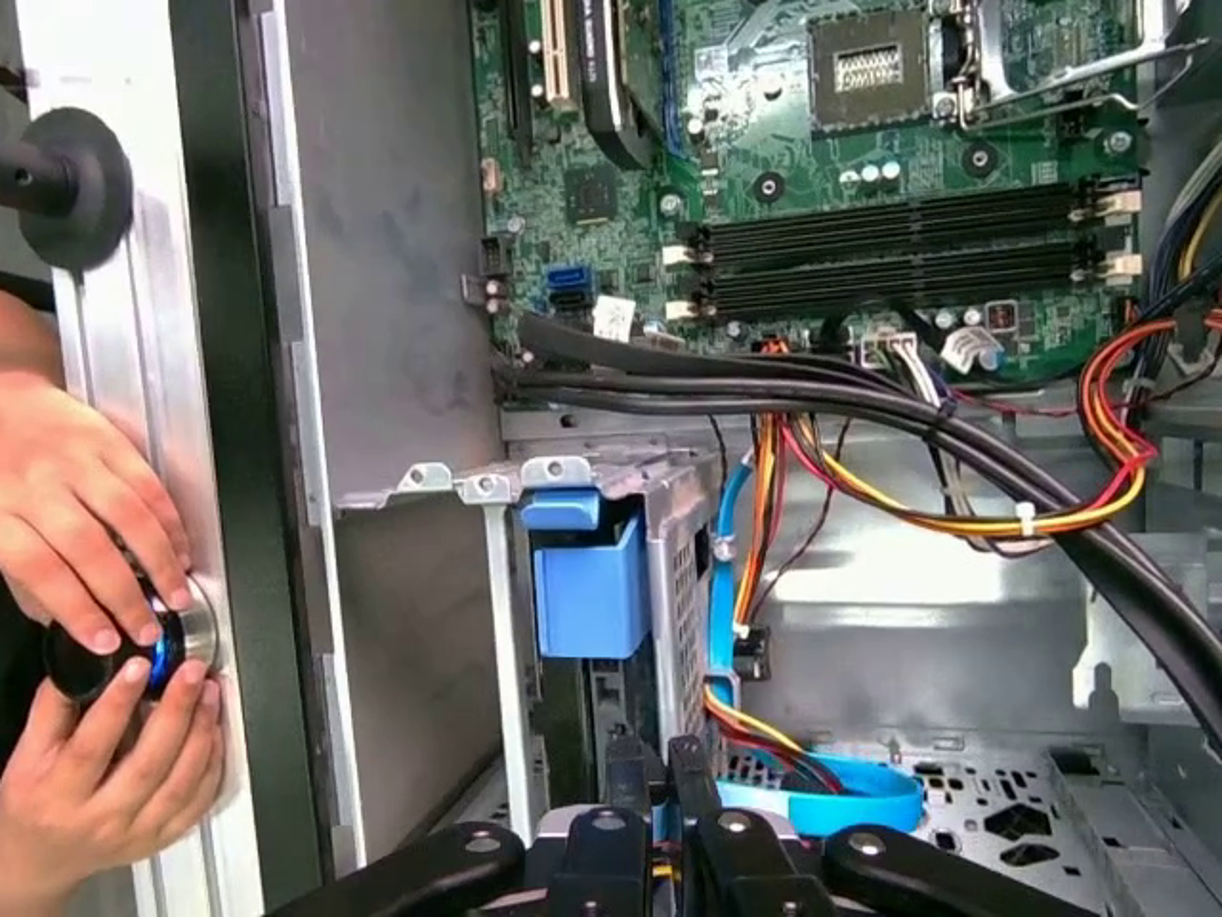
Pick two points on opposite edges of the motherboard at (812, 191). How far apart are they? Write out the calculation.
Physical span ≈ 23.8 cm
Opposite edges: (484, 191), (1138, 191)
Apparent span = 1138 − 484 = 654 px
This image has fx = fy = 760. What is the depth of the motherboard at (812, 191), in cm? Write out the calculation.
Distance from the camera = focal length × physical span / apparent span = 760 × 23.8 / 654 = 27.7 cm
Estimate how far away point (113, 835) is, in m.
0.379
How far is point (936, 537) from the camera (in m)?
0.302
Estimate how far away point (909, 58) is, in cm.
27.1
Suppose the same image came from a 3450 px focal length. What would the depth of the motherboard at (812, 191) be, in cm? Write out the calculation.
Distance from the camera = focal length × physical span / apparent span = 3450 × 23.8 / 654 = 125.6 cm
